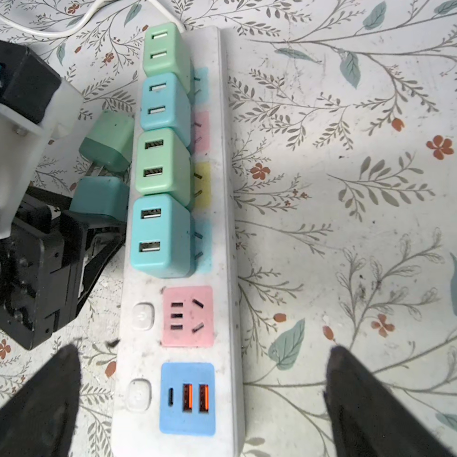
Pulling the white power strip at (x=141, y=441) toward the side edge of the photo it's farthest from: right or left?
Right
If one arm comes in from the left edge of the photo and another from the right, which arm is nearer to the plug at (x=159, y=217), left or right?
Left
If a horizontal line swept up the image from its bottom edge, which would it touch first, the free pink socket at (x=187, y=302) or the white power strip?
The white power strip
